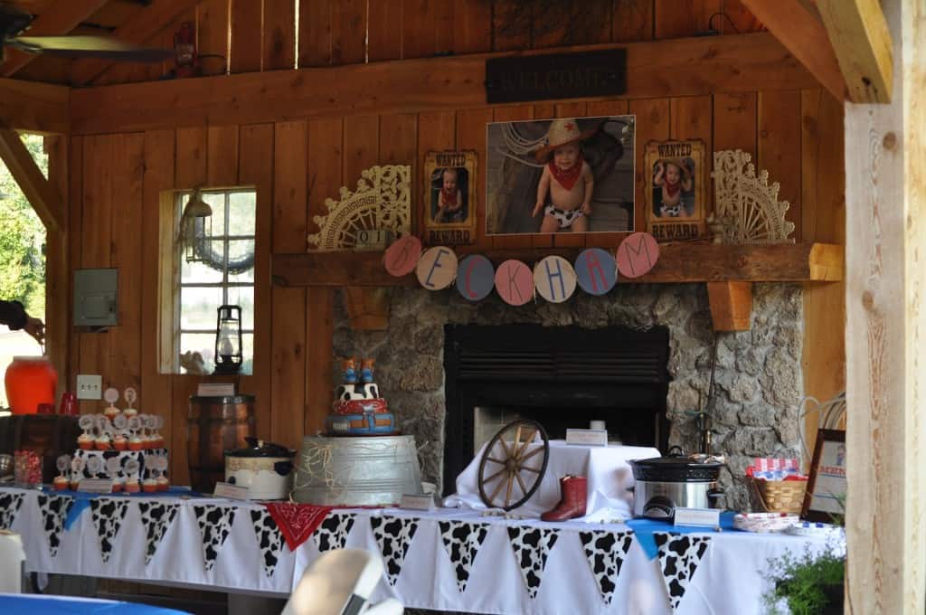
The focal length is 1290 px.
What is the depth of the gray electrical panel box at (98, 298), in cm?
754.7
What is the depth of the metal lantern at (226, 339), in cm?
723.8
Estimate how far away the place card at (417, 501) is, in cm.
525.8
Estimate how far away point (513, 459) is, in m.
5.215
